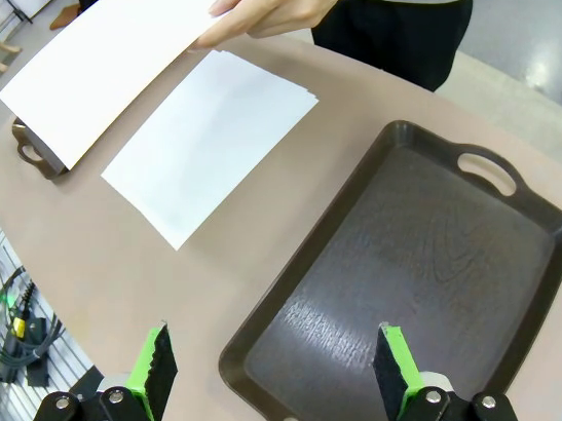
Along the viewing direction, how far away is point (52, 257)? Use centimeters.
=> 53.6 centimeters
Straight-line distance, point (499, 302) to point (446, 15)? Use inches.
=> 18.1 inches
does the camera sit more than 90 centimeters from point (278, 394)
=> no
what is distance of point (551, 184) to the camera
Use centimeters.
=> 40.3 centimeters
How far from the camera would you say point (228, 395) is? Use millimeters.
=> 399 millimeters
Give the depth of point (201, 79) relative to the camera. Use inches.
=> 23.6 inches
